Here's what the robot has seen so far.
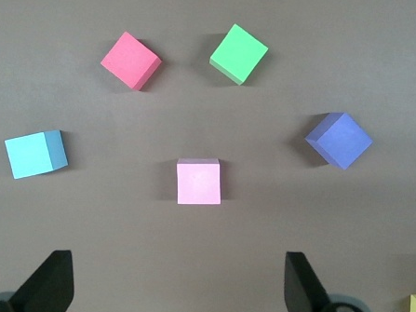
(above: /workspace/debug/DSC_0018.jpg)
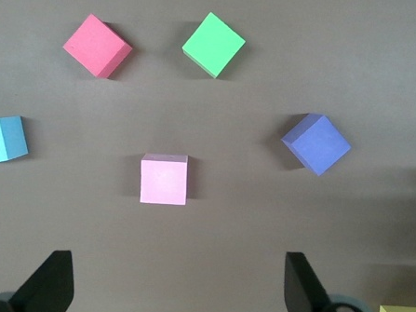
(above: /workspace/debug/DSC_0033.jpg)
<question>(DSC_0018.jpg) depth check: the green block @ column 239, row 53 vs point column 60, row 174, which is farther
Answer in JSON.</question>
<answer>{"estimate": "point column 60, row 174"}</answer>
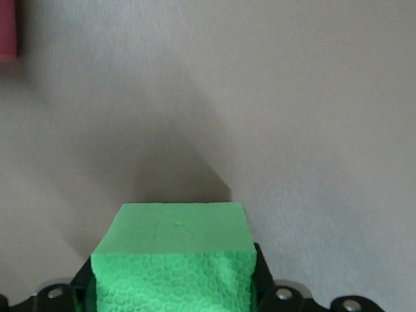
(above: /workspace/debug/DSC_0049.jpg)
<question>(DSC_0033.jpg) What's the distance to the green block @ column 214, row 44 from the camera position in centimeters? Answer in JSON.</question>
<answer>{"estimate_cm": 46.5}</answer>
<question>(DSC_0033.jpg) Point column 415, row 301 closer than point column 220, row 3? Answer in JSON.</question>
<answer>{"estimate": false}</answer>
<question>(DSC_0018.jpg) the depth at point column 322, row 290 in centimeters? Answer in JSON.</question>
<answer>{"estimate_cm": 12.2}</answer>
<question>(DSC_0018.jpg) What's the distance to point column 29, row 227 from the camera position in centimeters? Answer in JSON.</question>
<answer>{"estimate_cm": 59.5}</answer>
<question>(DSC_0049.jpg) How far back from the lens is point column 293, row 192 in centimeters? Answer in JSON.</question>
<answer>{"estimate_cm": 19.8}</answer>
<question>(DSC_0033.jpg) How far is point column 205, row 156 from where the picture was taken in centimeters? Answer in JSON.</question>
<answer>{"estimate_cm": 55.3}</answer>
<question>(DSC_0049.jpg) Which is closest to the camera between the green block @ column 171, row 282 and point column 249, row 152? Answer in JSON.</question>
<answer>{"estimate": "green block @ column 171, row 282"}</answer>
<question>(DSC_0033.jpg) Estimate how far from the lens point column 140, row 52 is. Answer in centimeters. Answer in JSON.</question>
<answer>{"estimate_cm": 52.3}</answer>
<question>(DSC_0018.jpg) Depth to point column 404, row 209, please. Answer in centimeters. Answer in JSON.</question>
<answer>{"estimate_cm": 60.4}</answer>
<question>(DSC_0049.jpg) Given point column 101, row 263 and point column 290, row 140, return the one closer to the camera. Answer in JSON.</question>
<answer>{"estimate": "point column 101, row 263"}</answer>
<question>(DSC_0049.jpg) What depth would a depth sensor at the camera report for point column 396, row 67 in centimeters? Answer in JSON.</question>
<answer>{"estimate_cm": 18.8}</answer>
